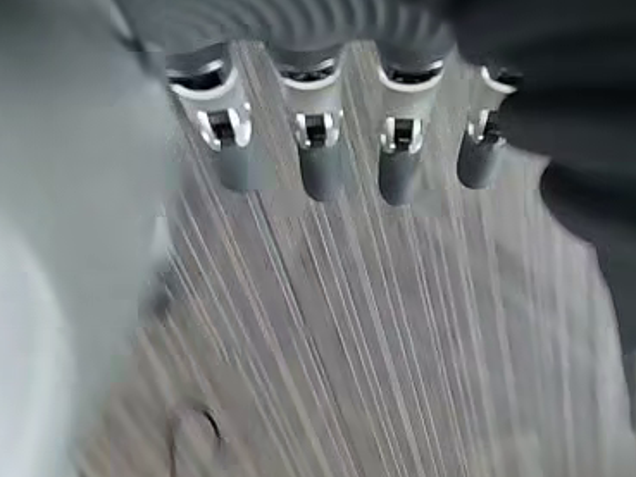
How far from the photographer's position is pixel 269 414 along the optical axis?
81.6 centimetres

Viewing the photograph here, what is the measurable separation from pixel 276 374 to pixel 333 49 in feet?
2.443

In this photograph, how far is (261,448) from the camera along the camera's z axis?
83.7 cm

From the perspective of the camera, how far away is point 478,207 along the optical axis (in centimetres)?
75.0

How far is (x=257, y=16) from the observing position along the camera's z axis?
0.237 feet

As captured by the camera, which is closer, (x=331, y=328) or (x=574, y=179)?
(x=574, y=179)

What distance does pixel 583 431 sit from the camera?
97.9cm

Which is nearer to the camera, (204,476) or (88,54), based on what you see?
(88,54)

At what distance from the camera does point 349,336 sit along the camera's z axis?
79.0 centimetres

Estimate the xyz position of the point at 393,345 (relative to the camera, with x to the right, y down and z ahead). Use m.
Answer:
(0.114, 0.165, 0.811)

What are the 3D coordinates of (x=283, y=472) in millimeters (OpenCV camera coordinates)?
(-62, 391, 864)

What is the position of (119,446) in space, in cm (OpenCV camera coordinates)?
(-28.7, 30.4, 78.9)

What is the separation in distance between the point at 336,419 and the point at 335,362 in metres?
0.112

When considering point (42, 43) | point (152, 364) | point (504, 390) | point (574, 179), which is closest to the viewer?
point (574, 179)

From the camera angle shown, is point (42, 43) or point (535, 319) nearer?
point (42, 43)

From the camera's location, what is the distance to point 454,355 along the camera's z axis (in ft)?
2.758

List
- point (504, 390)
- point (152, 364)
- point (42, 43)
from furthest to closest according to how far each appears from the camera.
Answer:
point (504, 390)
point (152, 364)
point (42, 43)

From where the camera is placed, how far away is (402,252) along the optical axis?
75.4 cm

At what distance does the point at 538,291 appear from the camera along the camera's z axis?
0.828m

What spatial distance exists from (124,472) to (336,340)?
1.223 feet

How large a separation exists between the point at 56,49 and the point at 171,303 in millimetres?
601

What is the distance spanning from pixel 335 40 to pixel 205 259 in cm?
65.4

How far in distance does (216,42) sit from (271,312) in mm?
685
